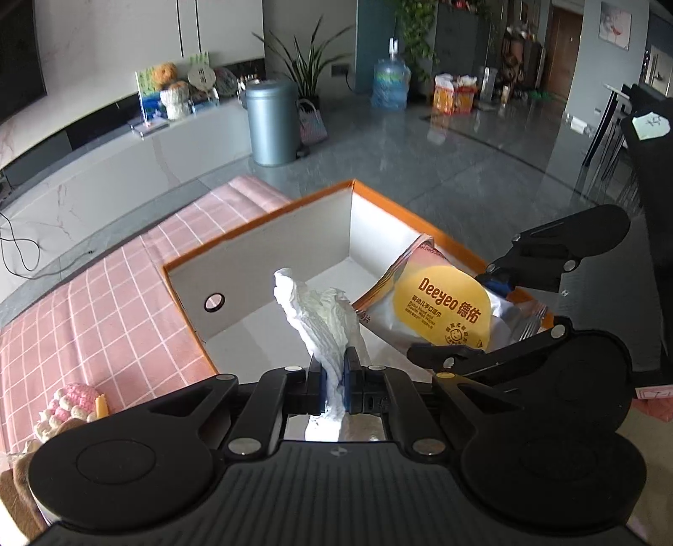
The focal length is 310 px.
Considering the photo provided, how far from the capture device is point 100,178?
97.1 centimetres

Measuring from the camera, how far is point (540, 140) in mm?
1993

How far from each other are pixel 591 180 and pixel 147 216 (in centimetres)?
269.8

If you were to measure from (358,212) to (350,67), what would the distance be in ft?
6.896

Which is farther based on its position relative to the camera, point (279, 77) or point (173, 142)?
point (279, 77)

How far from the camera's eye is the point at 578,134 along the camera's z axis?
245.4 cm

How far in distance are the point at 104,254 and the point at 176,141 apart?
58.1 centimetres

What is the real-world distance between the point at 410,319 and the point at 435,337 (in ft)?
0.072

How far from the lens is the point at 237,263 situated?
0.261 m

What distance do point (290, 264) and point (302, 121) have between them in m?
1.383

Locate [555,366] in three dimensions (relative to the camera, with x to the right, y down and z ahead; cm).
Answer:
(8.6, 3.4, 10.0)

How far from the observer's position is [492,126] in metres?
2.036

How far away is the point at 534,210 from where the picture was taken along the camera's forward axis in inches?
48.62

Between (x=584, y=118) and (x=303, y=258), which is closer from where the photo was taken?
(x=303, y=258)

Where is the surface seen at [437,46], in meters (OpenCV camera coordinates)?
(0.755, -1.815, 1.827)

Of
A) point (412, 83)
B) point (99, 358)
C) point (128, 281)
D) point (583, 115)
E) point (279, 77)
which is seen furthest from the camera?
point (583, 115)

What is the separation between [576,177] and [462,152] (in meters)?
0.903

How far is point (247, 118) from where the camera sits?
133.7 cm

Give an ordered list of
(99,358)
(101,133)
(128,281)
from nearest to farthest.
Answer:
(99,358) < (128,281) < (101,133)

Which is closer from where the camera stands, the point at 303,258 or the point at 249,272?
the point at 249,272

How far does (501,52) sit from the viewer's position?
3022 millimetres

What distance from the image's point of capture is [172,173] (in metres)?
1.226

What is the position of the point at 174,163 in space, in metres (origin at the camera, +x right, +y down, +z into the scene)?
(-0.743, -0.535, 1.206)
